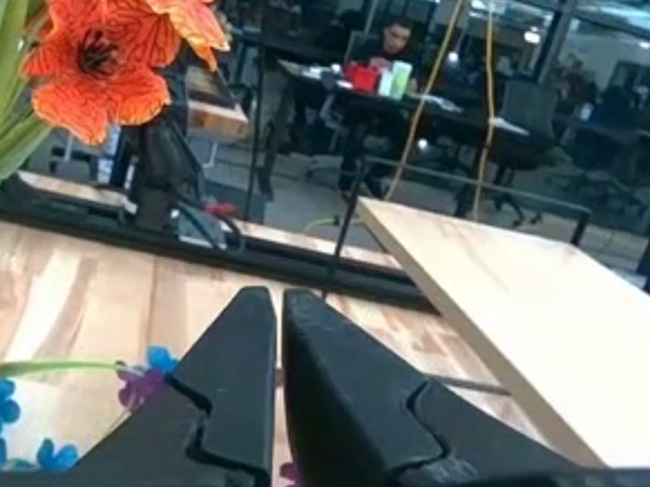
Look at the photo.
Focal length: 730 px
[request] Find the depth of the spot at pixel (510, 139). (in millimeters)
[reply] 4121 mm
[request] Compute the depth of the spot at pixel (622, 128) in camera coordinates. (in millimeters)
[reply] 4479 mm
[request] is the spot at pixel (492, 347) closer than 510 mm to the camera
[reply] yes
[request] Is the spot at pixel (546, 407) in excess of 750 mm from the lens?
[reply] no
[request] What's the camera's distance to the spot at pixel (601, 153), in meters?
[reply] 4.484 m
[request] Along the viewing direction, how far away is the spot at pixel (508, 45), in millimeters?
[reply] 4294 mm
